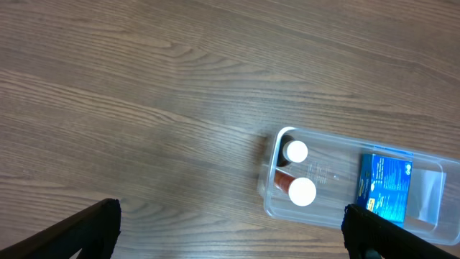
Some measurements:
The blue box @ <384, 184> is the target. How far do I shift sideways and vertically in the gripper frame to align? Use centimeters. Right by 27.1 cm; down by 19.5 cm.
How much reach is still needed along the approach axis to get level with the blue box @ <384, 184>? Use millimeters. 256 mm.
